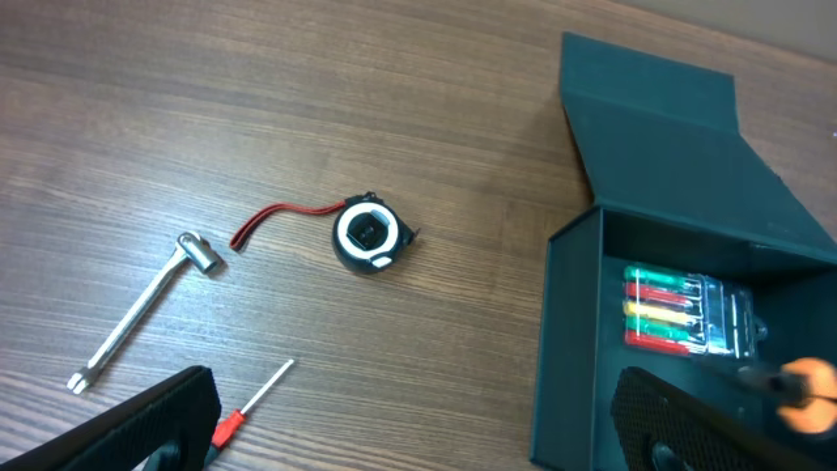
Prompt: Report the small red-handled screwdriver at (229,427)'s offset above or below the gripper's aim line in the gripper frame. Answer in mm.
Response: down by 169 mm

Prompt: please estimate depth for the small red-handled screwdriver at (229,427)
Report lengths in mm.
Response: 286 mm

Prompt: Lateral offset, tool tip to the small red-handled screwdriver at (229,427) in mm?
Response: left by 128 mm

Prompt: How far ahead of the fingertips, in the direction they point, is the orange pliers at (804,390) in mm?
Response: 93 mm

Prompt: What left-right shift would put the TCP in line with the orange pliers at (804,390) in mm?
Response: right by 204 mm

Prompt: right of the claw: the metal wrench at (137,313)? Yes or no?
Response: no

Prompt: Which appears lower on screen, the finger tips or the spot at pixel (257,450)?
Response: the spot at pixel (257,450)

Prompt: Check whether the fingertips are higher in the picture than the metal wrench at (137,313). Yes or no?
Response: no

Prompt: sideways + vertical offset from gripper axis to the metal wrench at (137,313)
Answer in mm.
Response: left by 205 mm, down by 113 mm

